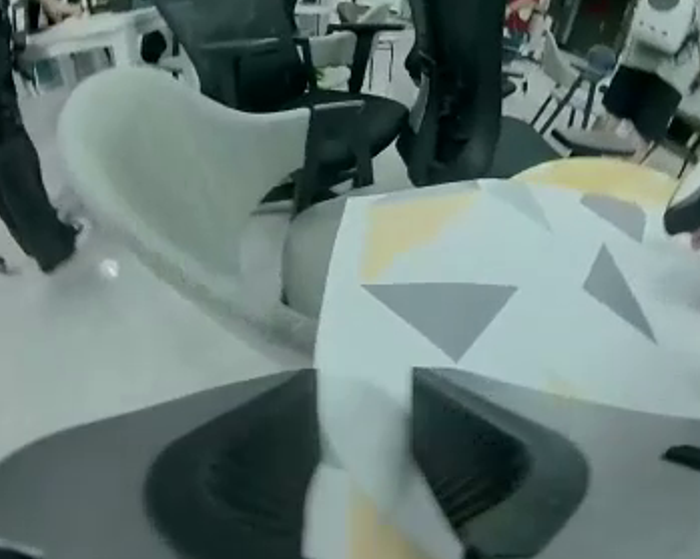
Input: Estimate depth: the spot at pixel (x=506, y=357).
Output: Roughly 0.126 m.
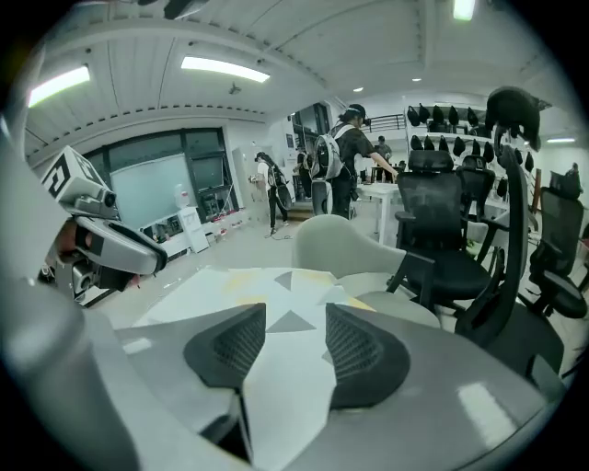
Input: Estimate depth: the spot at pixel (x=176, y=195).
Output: Roughly 1.968 m.
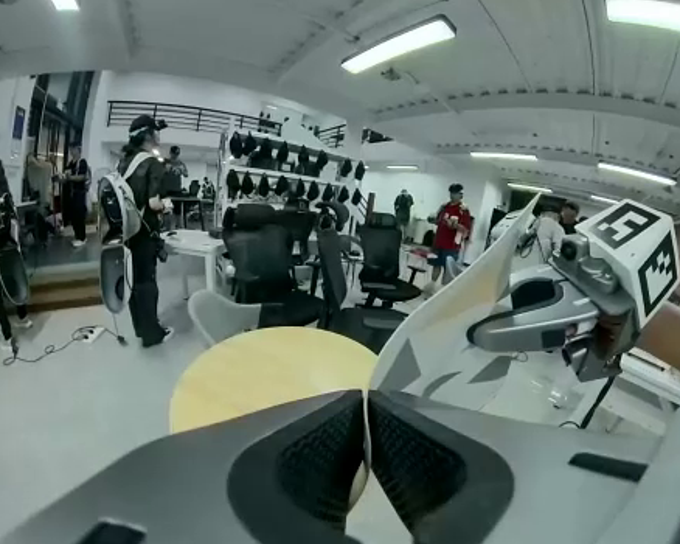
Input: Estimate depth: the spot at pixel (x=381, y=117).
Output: Roughly 3.757 m.
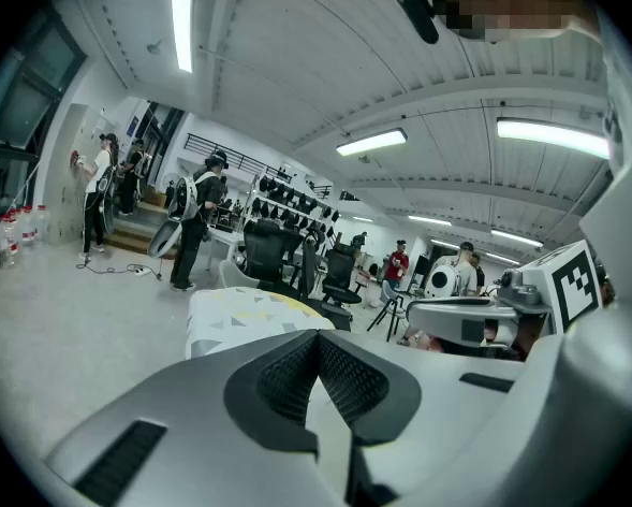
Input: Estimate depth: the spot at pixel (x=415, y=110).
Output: Roughly 1.340 m.
